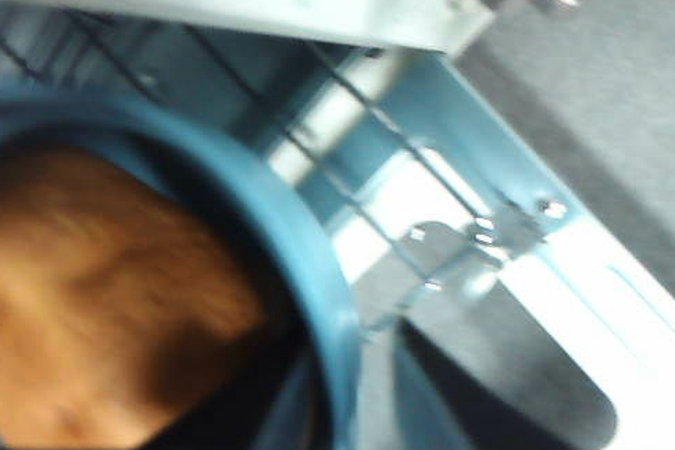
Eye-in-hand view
### how far is the orange-brown potato at (99,311) off the gripper centerline, left or right, in cm?
5 left

### Based on the hand-eye camera, up or down to aim at the orange-brown potato at (99,311)?
up

### What's the depth of the orange-brown potato at (99,311) in this frame, in cm? Just the number.
12

